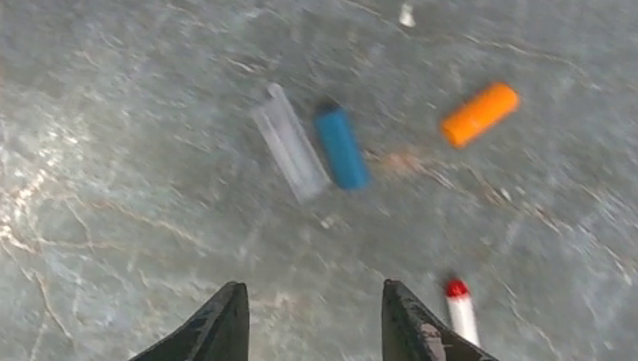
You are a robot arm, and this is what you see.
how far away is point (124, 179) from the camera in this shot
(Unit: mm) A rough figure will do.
216
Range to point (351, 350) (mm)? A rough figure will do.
245
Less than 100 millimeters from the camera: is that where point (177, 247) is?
no
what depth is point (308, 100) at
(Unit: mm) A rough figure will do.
229
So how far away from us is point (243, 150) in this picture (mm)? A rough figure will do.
225
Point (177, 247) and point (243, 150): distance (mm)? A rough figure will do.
45
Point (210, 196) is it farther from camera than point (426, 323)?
yes
